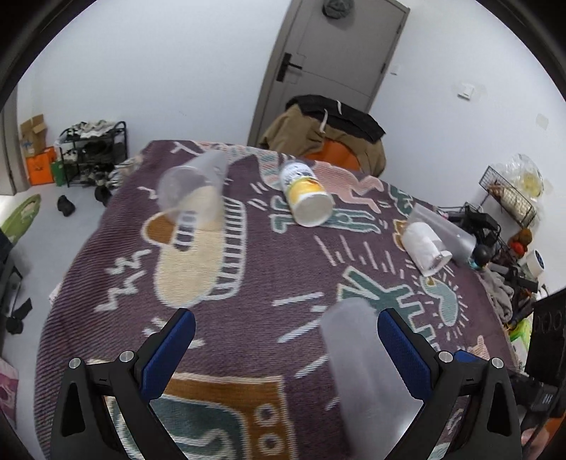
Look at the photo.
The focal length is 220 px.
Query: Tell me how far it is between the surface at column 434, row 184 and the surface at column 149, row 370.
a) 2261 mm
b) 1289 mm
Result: b) 1289 mm
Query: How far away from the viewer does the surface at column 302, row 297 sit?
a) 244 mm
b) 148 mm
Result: a) 244 mm
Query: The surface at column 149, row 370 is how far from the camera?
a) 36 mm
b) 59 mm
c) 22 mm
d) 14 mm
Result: b) 59 mm
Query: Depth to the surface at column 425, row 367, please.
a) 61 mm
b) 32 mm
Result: a) 61 mm
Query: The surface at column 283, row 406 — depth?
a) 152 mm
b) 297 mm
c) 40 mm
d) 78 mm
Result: a) 152 mm
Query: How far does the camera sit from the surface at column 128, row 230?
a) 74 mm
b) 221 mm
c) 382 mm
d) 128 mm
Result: b) 221 mm
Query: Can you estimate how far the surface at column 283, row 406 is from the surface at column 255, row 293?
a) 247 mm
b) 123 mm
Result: b) 123 mm
